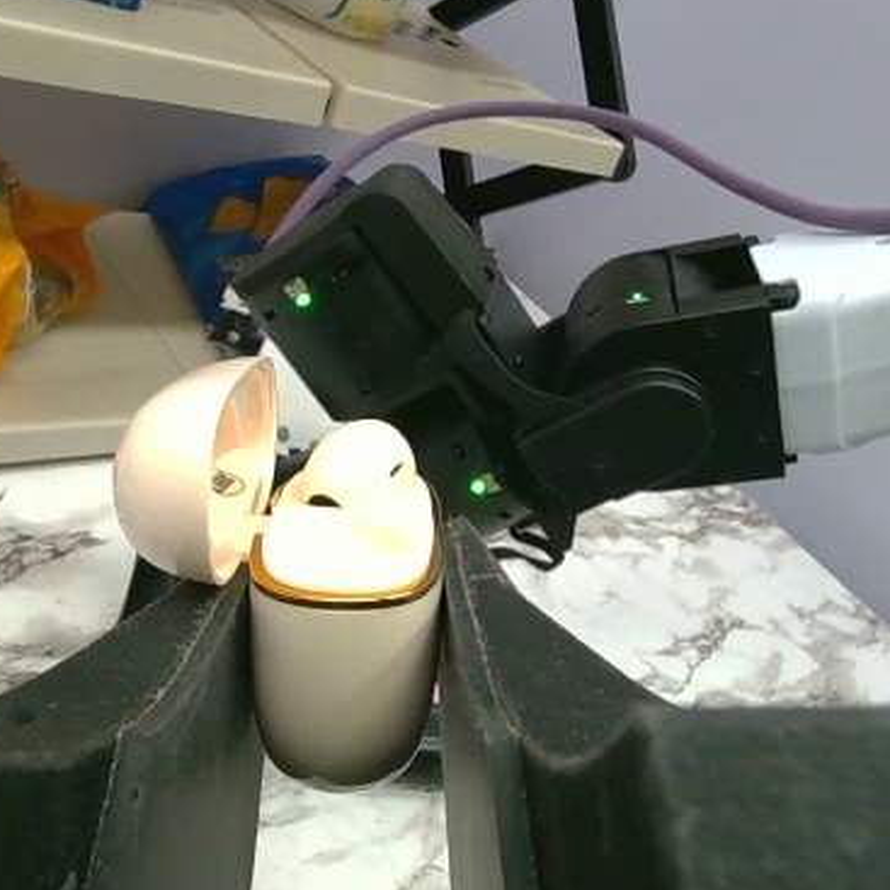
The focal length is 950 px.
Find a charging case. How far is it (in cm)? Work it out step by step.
Pixel: (345, 561)
Edges: (190, 373), (423, 731)
Size in pixels = sqrt((423 - 190)^2 + (731 - 373)^2) = 427 px
Real size: about 5.1 cm
Depth = focal length * real size / size in pixels = 950 * 5.1 / 427 = 11.3 cm
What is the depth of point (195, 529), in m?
0.107
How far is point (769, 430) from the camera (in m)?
0.275
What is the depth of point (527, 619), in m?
0.101
